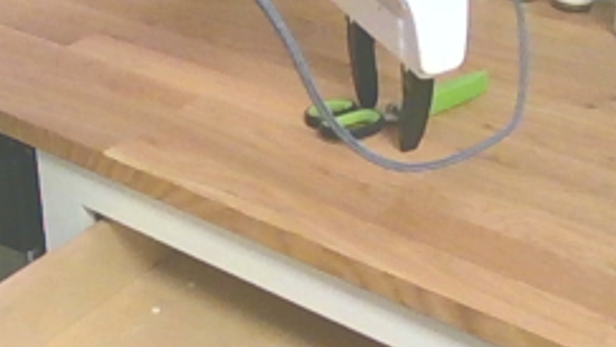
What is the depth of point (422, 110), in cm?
82.9
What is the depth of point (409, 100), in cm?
81.7
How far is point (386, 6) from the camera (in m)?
0.791
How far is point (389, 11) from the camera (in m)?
0.789
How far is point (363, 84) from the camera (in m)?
0.914
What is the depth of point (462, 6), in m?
0.738
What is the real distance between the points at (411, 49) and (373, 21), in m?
0.069
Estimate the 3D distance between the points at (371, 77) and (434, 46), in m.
0.167
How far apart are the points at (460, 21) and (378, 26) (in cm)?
8.8
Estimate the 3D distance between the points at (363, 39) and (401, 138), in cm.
10.4
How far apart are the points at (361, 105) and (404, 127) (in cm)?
9.3
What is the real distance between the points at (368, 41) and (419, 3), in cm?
16.1
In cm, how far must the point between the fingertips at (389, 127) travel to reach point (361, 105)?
4.2
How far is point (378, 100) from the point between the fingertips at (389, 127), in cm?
4.2
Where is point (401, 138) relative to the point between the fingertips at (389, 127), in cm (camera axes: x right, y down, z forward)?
0.1, 1.2, -4.7
